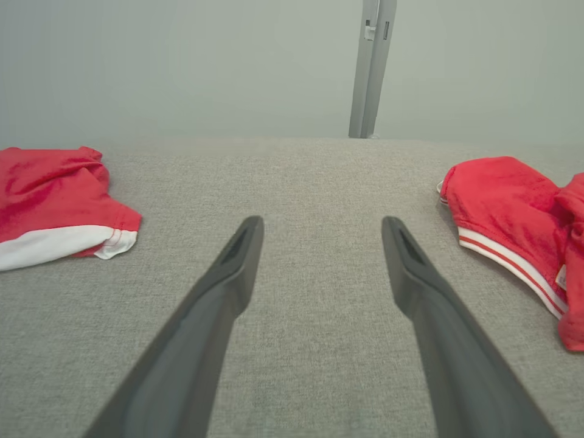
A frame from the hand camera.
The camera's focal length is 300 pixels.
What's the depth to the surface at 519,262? Approximately 20.7 centimeters
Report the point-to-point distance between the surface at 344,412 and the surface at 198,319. Approximately 12.1 centimeters
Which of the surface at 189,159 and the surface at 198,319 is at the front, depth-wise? The surface at 198,319
